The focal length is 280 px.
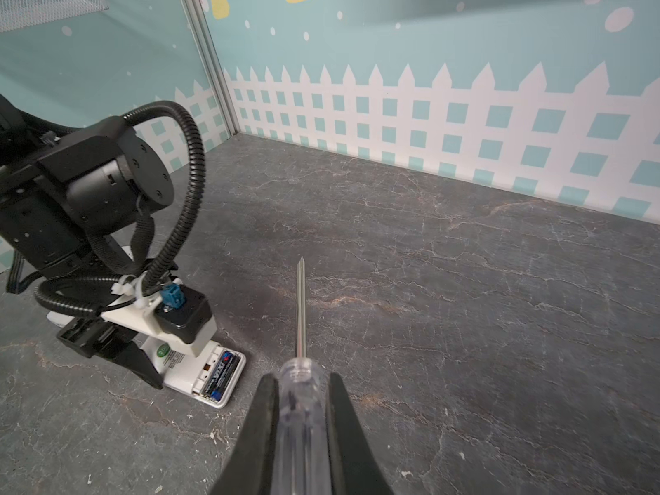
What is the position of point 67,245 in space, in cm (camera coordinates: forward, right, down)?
(20.0, -20.9, -0.2)

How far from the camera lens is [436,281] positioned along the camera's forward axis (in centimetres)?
35.8

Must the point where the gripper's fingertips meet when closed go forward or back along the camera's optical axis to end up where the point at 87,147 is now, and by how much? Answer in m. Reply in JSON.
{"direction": "forward", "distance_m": 0.077}

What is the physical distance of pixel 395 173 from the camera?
0.534m

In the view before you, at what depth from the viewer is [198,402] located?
28.5cm

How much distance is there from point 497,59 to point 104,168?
19.44 inches

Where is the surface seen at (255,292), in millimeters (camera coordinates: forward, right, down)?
(379, -105, 58)

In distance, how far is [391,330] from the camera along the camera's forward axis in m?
0.320

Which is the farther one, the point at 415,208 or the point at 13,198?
the point at 415,208

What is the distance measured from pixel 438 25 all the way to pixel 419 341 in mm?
423

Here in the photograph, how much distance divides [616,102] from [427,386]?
394mm

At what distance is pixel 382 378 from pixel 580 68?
0.423 m

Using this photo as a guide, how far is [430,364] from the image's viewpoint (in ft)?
0.955

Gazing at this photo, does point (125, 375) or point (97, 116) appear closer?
point (125, 375)

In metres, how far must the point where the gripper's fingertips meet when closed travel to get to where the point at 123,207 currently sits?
0.192

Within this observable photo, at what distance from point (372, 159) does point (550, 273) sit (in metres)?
0.385

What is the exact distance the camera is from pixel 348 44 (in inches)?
20.14

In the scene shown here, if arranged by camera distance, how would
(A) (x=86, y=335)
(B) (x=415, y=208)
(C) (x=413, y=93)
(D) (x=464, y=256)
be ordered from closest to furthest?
1. (A) (x=86, y=335)
2. (D) (x=464, y=256)
3. (B) (x=415, y=208)
4. (C) (x=413, y=93)

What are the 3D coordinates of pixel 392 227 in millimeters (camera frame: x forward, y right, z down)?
(434, 93, -29)

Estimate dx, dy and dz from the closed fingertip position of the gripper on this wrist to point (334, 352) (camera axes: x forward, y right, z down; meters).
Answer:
(0.213, 0.014, 0.059)

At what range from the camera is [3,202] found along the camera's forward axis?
17.0 cm

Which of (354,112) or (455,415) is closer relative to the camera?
(455,415)

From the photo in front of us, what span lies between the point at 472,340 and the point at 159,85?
845 mm

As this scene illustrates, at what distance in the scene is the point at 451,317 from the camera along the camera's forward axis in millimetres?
324

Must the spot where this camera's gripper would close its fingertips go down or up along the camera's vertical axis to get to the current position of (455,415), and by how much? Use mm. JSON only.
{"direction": "down", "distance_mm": 90}

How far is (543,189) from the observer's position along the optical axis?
46.9cm

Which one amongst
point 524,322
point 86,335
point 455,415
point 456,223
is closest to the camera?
point 86,335
